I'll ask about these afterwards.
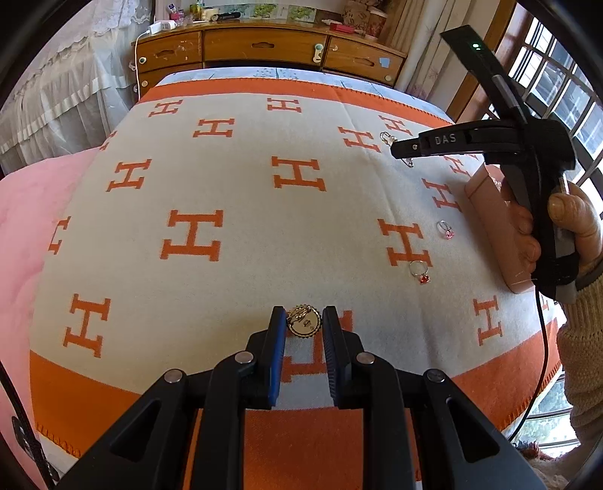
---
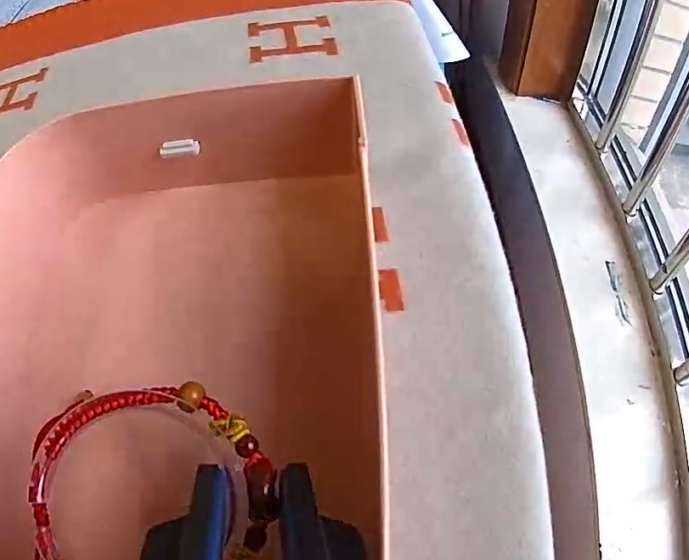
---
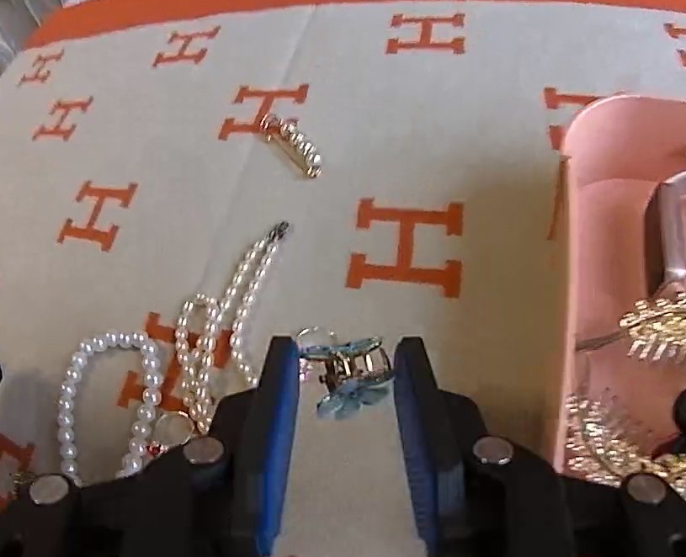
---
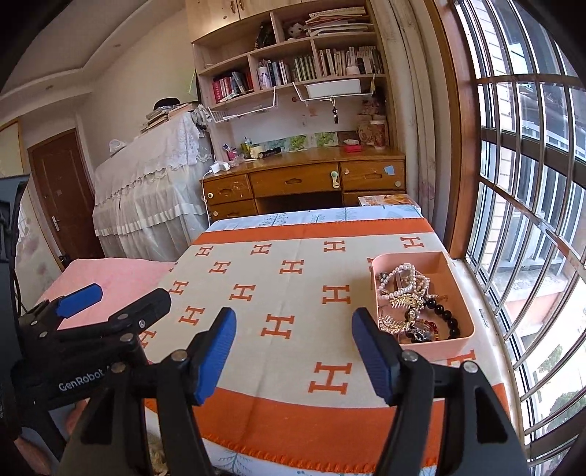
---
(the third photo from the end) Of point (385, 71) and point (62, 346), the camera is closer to point (62, 346).
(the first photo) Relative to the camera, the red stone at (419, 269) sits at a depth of 17.5 cm.
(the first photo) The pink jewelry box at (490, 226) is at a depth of 21.2 cm.
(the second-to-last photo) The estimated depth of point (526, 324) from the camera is 18.1 cm.
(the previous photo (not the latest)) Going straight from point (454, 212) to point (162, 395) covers 14.3 cm.
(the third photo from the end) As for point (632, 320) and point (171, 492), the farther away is point (632, 320).
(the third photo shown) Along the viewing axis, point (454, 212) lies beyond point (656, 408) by 7.2 cm.
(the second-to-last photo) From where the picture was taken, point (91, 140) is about 30.0 cm away.
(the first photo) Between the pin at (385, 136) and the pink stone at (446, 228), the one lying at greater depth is the pin.
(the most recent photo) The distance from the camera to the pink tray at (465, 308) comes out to 22.1 cm.
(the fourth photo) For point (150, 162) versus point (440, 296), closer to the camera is point (440, 296).
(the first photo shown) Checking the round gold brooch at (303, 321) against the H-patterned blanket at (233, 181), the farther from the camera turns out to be the H-patterned blanket.
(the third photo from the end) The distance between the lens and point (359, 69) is 24.4 cm.
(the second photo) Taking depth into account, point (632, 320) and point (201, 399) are 58.3 cm apart.
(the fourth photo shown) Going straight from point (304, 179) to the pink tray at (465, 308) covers 102.3 cm.
